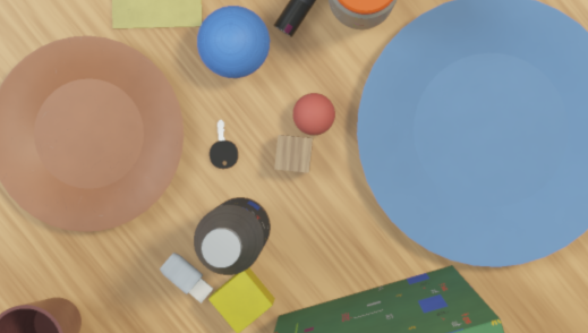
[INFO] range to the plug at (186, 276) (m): 1.01
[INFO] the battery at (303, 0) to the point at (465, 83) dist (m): 0.17
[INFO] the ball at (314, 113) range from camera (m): 0.97
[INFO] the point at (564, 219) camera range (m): 0.99
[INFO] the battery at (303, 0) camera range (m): 0.99
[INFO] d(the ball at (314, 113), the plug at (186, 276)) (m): 0.20
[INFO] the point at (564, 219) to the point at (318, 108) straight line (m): 0.25
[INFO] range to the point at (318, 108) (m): 0.97
